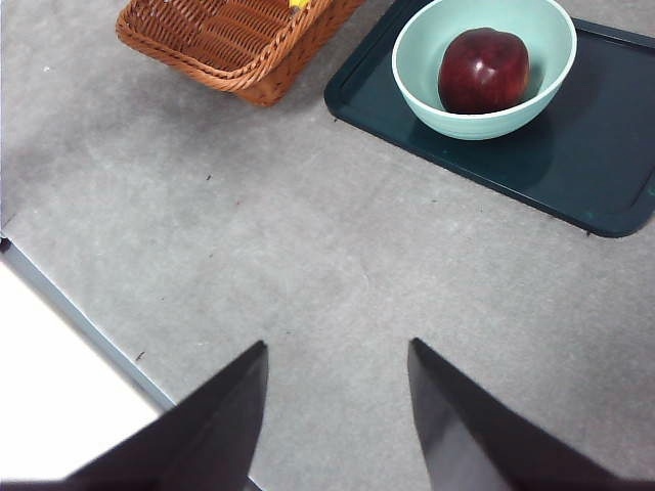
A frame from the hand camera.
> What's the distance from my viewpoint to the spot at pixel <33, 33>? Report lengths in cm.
Around 58.1 centimetres.
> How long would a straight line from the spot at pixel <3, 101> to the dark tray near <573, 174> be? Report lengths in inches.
Around 23.7 inches.
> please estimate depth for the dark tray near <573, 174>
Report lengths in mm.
Around 320 millimetres.
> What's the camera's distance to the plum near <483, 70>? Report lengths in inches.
Around 12.2 inches.
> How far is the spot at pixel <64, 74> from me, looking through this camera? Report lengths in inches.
Around 20.7 inches.
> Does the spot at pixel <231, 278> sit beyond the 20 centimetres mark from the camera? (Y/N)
Y.
